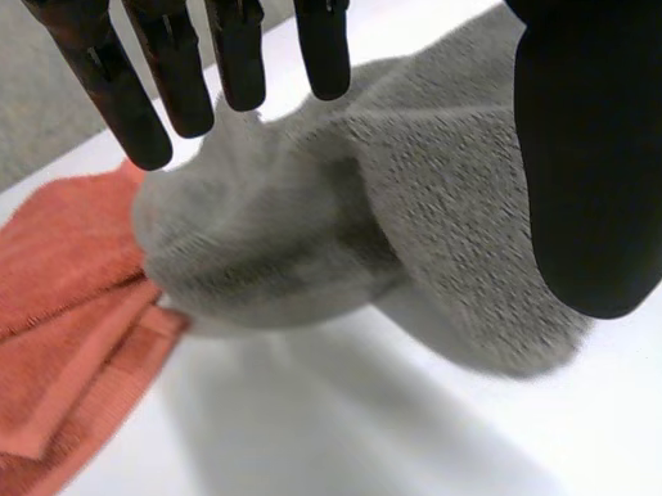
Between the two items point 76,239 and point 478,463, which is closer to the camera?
point 478,463

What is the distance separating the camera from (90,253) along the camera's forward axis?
30.8 centimetres

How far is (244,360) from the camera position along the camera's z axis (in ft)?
0.81

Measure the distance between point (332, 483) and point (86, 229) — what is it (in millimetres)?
245

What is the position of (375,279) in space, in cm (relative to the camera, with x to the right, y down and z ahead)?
(2.3, 1.6, 25.6)

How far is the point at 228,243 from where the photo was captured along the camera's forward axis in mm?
245

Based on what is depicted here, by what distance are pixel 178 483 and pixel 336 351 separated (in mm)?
88

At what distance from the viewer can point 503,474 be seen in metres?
0.18

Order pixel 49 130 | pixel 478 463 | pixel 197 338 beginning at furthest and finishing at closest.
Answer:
1. pixel 49 130
2. pixel 197 338
3. pixel 478 463

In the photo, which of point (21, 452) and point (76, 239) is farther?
point (76, 239)

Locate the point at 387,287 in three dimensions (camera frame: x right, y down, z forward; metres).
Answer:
(0.028, 0.020, 0.255)

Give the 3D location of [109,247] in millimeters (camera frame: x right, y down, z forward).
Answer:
(-137, 0, 310)

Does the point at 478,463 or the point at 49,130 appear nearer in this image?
the point at 478,463

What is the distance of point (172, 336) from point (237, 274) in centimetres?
5.3

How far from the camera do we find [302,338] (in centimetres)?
24.7

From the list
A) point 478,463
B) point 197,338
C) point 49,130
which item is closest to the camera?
point 478,463

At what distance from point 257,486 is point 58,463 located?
97 mm

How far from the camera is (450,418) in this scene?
0.20m

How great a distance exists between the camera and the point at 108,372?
0.26 meters

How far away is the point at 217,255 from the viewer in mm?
245

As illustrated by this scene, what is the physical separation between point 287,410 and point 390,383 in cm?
4.7

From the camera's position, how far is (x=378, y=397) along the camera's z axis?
217 millimetres

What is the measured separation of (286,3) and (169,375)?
61.0cm
